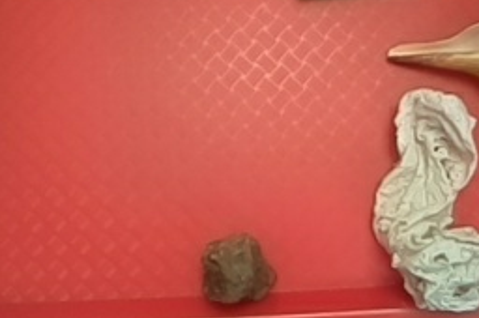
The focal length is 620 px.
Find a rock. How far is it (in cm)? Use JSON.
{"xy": [236, 266], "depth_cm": 26.6}
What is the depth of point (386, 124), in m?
0.303
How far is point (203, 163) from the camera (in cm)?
29.9
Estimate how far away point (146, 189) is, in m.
0.298
